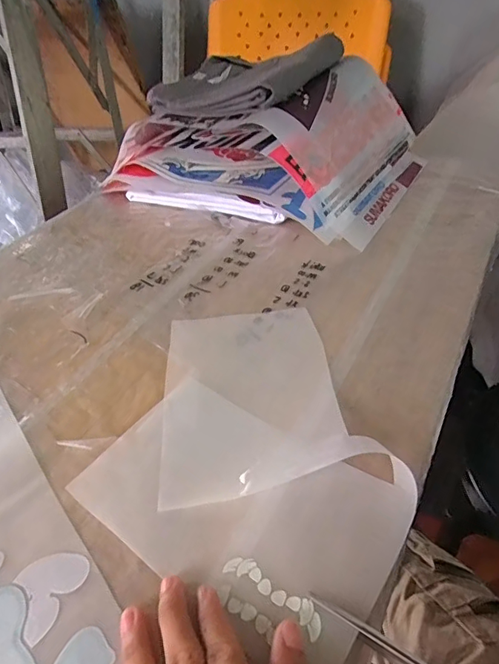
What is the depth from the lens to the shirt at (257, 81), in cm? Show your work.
Edge pixels: (147, 100), (339, 61)
True size parallel to the image plane ~ 25.2 cm
Size in pixels = sqrt((339 - 147)**2 + (100 - 61)**2) = 196 px
Focal length ~ 460 px
Depth = focal length * true size / size in pixels = 460 * 25.2 / 196 = 59.1 cm
